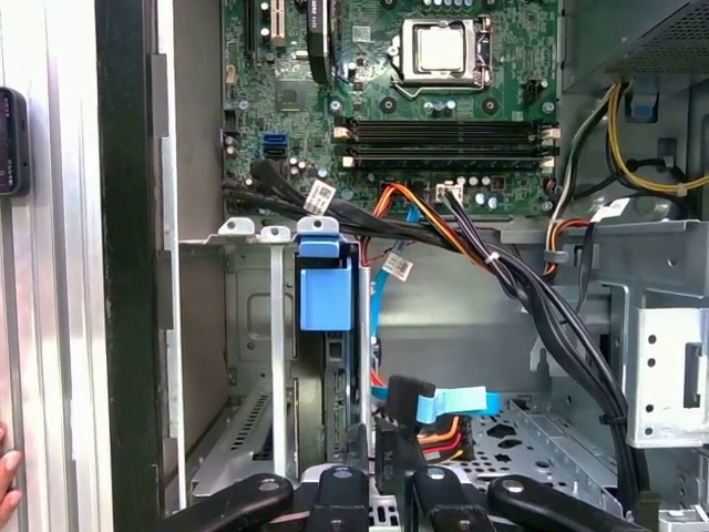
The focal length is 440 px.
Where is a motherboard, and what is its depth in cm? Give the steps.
Position in the image: (427, 94)
Edge pixels: (224, 107), (556, 107)
Apparent size = 556 - 224 = 332 px
True size ≈ 24.4 cm
Depth = focal length × true size / apparent size = 440 × 24.4 / 332 = 32.3 cm
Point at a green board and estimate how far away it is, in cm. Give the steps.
Position in the image: (271, 94)
Edge pixels: (224, 107), (554, 107)
Apparent size = 554 - 224 = 330 px
True size ≈ 24.2 cm
Depth = focal length × true size / apparent size = 440 × 24.2 / 330 = 32.3 cm
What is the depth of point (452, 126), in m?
0.31
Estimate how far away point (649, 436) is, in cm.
18.7
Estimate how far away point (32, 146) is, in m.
0.33
